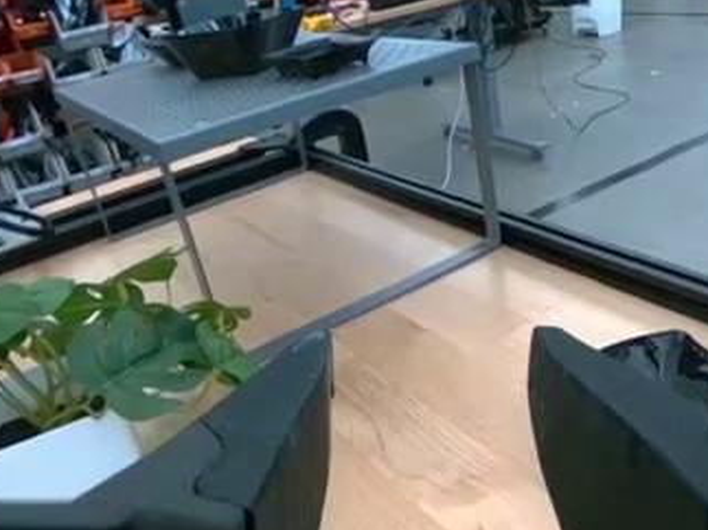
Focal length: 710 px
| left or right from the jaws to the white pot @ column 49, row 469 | left |
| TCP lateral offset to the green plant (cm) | left: 11 |
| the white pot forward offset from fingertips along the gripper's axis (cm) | 17 |
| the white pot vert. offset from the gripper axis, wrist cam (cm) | down: 16 |
